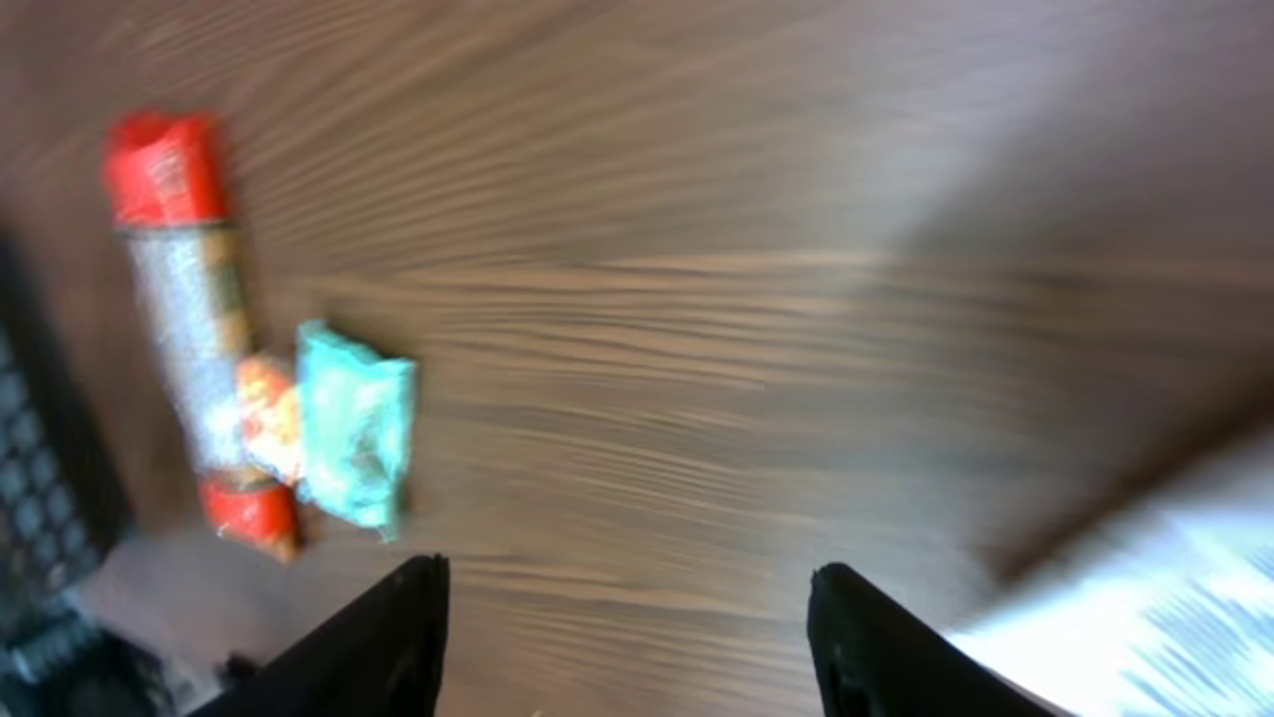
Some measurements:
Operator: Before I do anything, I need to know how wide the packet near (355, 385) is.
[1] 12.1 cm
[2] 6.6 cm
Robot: 2
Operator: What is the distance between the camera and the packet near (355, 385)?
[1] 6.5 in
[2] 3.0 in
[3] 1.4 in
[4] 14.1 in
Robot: 4
